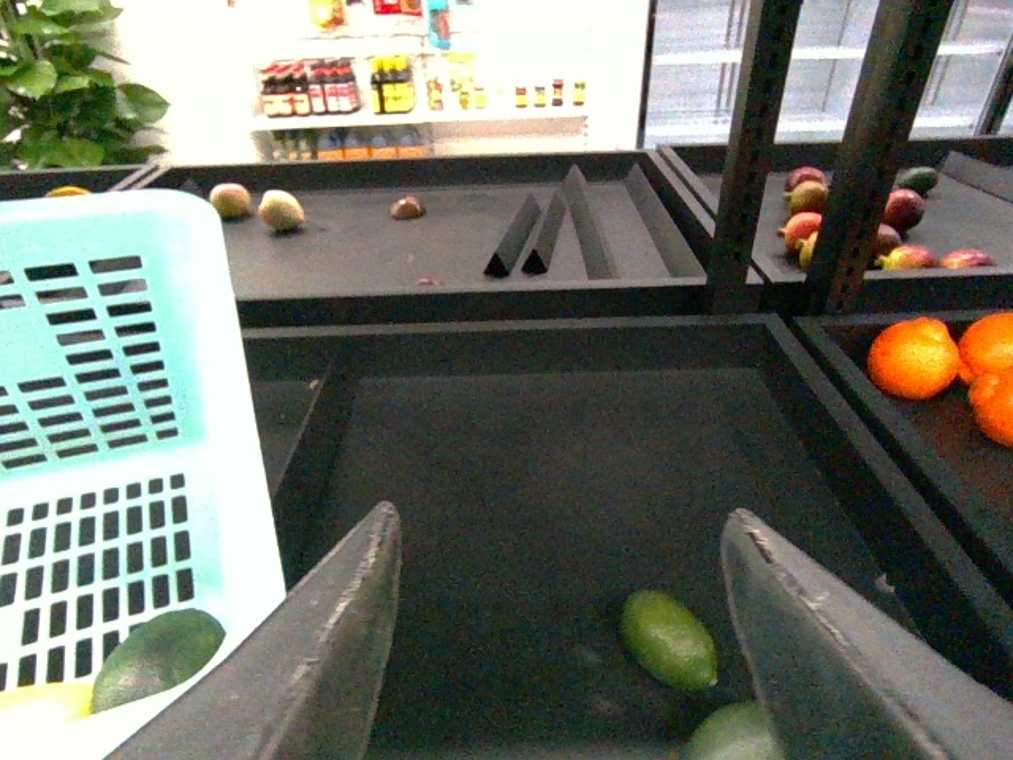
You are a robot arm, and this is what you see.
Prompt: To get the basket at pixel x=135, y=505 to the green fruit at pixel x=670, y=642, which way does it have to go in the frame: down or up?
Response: down

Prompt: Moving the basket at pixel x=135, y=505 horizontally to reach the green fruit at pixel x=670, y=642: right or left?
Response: right

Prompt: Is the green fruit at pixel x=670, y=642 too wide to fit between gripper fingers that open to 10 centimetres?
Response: no

